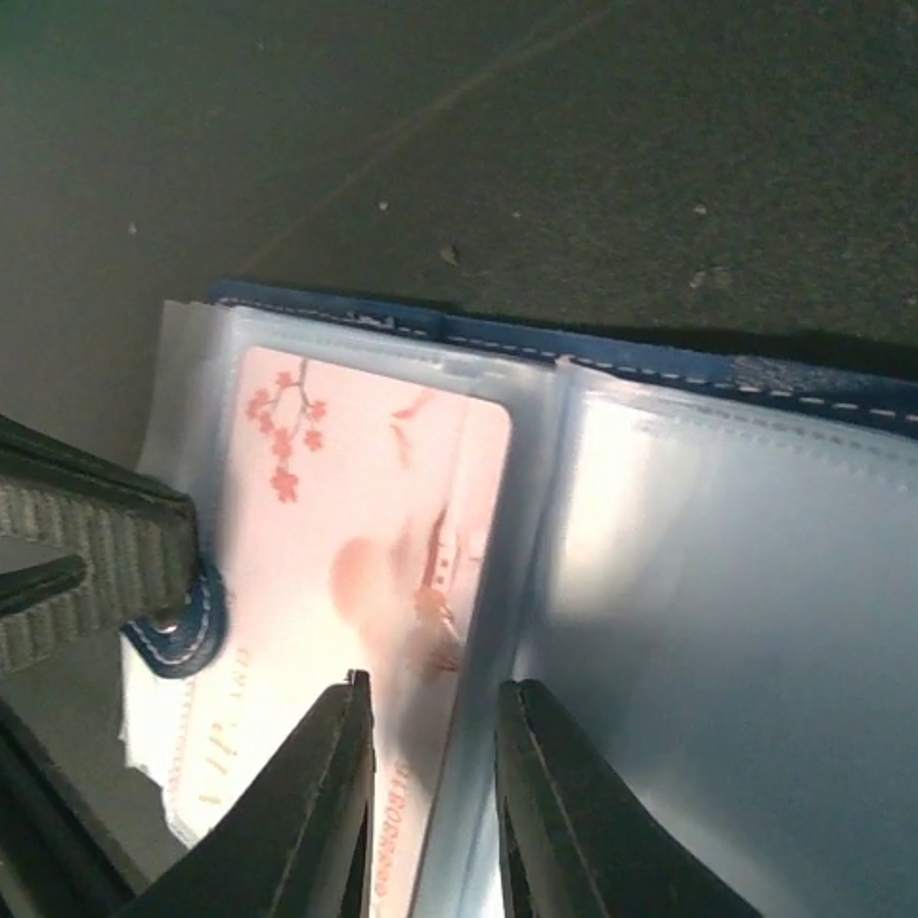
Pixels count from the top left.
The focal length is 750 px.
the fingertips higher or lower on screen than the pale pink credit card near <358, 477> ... lower
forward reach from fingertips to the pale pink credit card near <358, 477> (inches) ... 0.9
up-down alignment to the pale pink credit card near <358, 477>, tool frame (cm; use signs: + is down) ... -2.3
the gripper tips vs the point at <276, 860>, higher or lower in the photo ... higher
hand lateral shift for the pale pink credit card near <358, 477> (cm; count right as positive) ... -1.1
